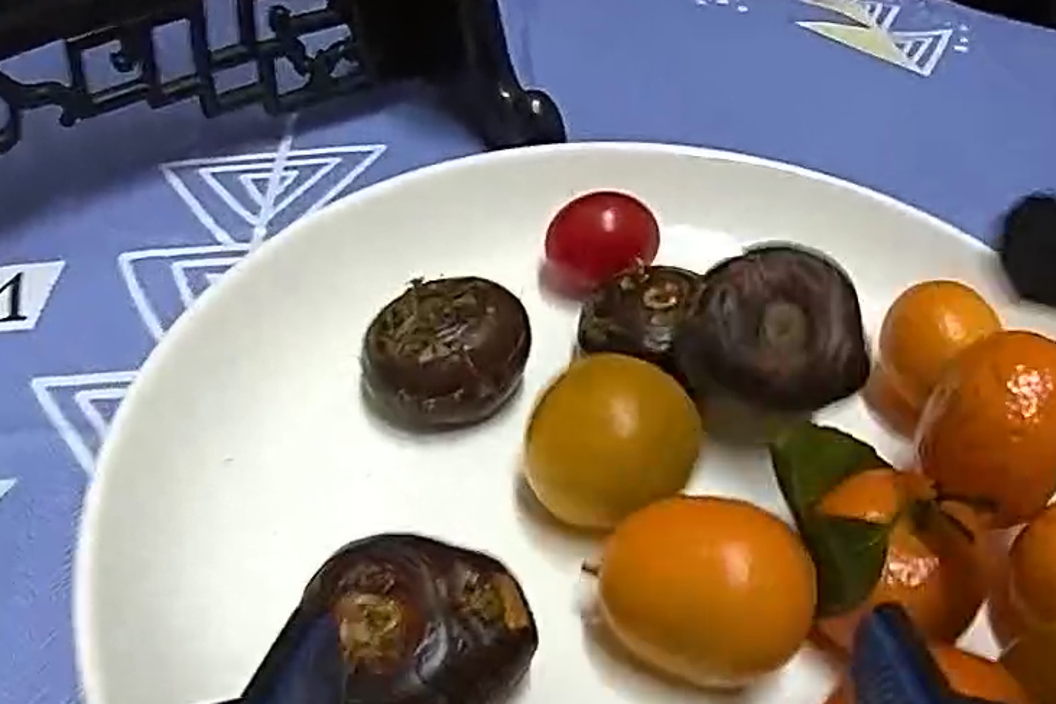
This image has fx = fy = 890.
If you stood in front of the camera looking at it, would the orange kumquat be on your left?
yes

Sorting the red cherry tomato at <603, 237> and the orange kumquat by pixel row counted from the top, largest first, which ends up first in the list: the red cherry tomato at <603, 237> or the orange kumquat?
the orange kumquat

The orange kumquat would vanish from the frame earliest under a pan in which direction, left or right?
left

